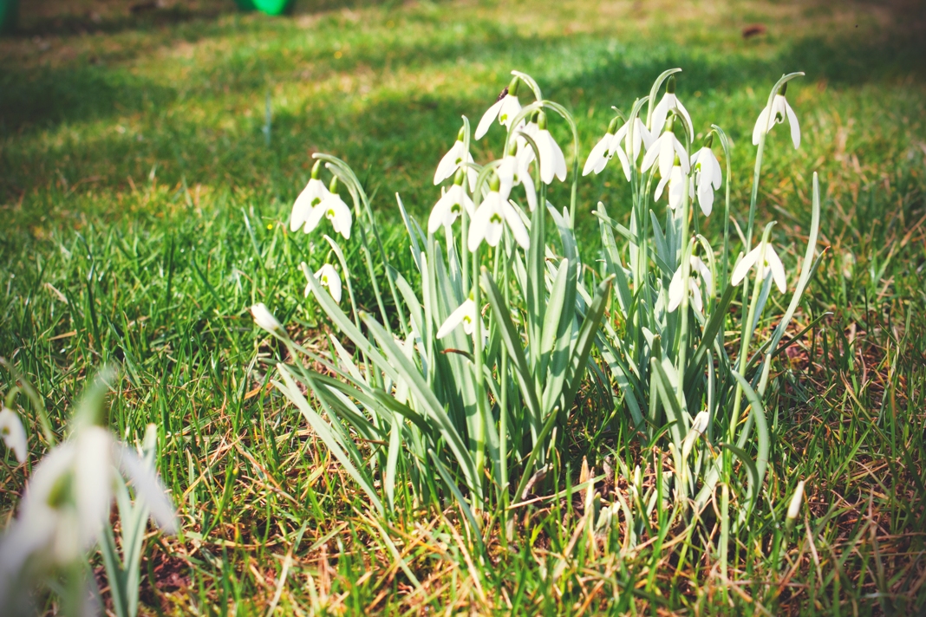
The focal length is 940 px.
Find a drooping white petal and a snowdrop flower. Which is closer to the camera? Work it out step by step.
Drooping white petal: at (148, 489), depth ≈ 22.9 cm
Snowdrop flower: at (706, 176), depth ≈ 33.3 cm
Compare the depths: 22.9 < 33.3
Closer: drooping white petal
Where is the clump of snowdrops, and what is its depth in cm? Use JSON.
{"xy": [548, 319], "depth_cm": 34.0}
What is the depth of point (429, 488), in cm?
36.1
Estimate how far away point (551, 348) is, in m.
0.35
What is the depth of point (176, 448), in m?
0.40
